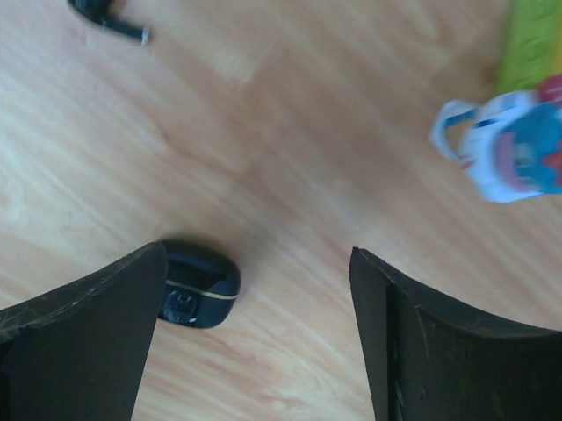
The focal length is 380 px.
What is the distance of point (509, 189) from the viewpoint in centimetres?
14.0

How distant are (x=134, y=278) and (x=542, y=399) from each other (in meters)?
0.103

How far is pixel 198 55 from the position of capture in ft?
0.528

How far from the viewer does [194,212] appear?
0.629 feet

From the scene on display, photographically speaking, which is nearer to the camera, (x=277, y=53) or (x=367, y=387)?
(x=277, y=53)

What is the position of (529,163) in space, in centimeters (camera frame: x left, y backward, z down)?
(-8.2, -12.6, -1.6)

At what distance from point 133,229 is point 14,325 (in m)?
0.124

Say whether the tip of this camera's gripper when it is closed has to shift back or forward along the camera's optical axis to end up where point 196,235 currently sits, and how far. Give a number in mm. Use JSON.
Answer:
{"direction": "forward", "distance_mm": 48}

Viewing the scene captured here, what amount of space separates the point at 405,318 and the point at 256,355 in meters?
0.168

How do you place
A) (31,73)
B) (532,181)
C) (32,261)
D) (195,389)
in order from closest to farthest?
(532,181) → (31,73) → (32,261) → (195,389)

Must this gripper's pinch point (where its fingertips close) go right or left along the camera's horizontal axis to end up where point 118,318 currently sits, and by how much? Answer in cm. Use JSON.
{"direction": "left", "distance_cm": 3.5}

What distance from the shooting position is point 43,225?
0.188m

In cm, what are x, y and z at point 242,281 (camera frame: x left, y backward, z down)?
(2.2, -21.1, 4.0)

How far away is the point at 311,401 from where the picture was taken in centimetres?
25.6

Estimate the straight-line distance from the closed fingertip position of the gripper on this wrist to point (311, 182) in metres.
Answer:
0.057

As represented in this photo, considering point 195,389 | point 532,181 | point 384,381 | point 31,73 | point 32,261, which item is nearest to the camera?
point 384,381

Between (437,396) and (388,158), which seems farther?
(388,158)

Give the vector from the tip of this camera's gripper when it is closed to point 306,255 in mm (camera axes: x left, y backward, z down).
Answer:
(-24, -58, 8)

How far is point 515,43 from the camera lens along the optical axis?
0.529ft

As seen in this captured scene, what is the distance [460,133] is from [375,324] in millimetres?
99

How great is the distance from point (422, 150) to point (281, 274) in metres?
0.098

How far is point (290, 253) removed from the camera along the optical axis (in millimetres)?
206

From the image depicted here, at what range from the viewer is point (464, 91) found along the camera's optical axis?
0.177m

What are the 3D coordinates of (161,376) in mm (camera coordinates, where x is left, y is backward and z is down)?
(76, -237, 106)

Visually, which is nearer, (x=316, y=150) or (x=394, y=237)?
(x=316, y=150)

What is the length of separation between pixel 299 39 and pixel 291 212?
0.082m

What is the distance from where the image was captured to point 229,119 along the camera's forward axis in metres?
0.174
